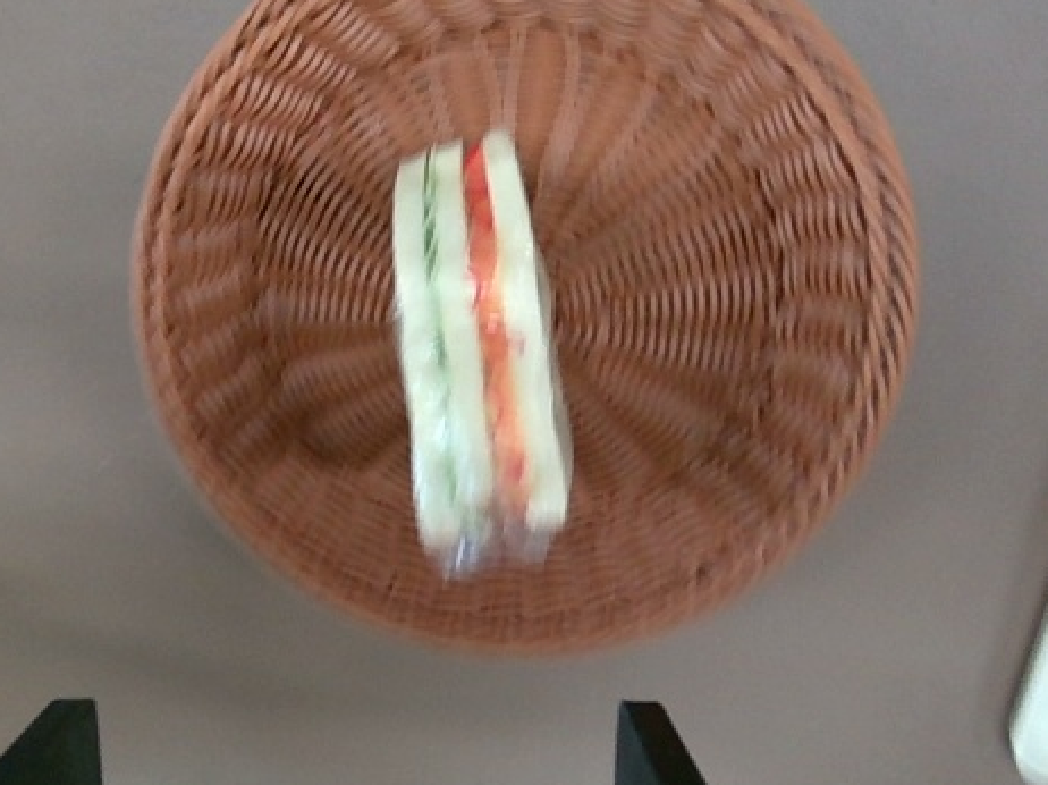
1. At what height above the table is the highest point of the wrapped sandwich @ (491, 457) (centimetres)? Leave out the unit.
12.7
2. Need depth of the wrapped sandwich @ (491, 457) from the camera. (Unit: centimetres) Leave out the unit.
28.6
